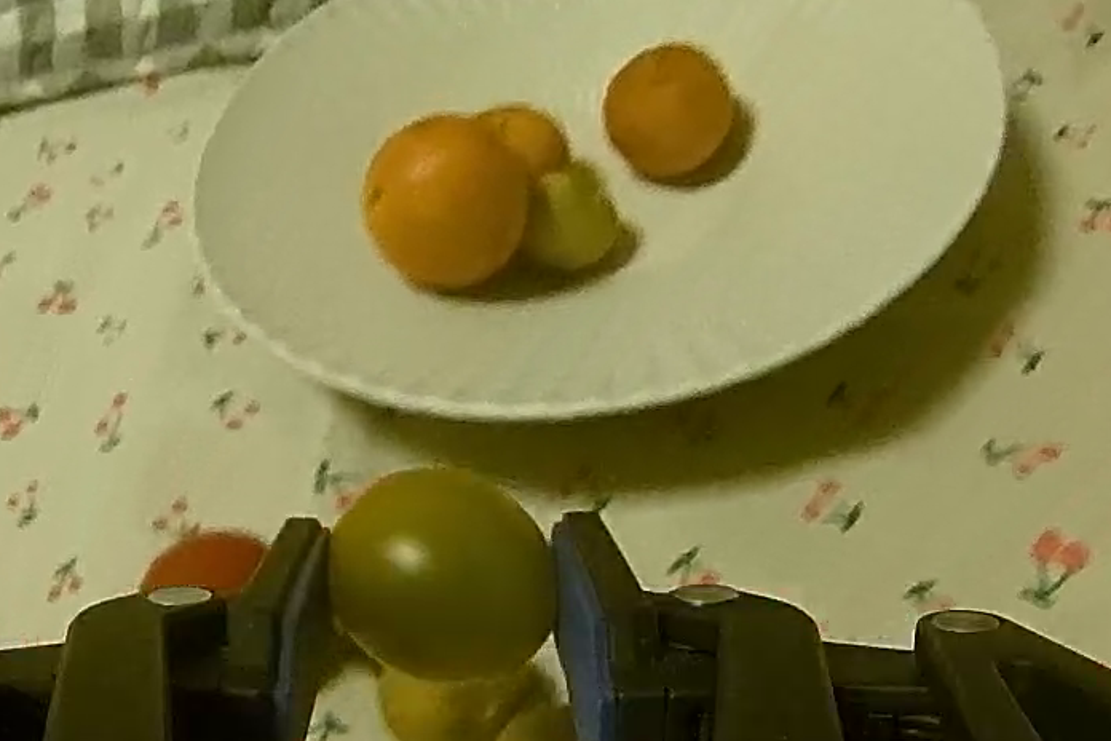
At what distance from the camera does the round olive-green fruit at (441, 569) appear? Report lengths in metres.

0.130 m

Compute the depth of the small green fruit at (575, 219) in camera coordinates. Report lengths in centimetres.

29.4 cm

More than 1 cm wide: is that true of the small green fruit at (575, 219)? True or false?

true

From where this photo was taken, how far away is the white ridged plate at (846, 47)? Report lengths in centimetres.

31.2 cm

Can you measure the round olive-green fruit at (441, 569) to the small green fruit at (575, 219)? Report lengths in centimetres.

17.2 cm

